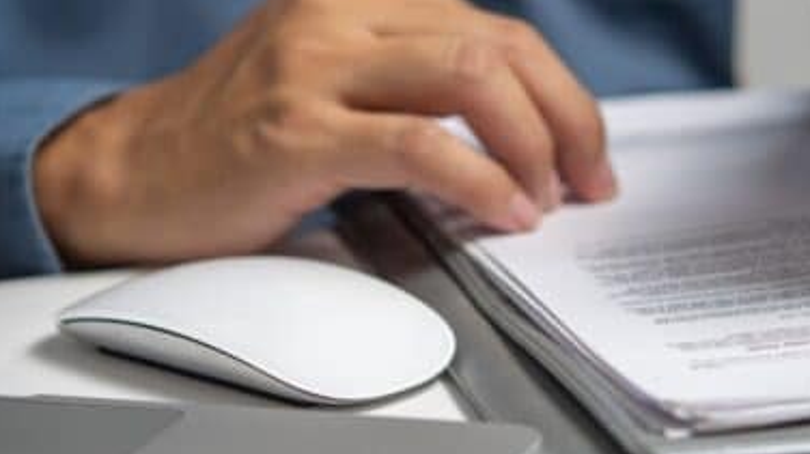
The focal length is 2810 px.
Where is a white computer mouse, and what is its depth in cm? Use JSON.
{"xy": [272, 328], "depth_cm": 67.9}
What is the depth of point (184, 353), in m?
0.68
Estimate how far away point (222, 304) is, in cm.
69.1
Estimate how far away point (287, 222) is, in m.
0.79
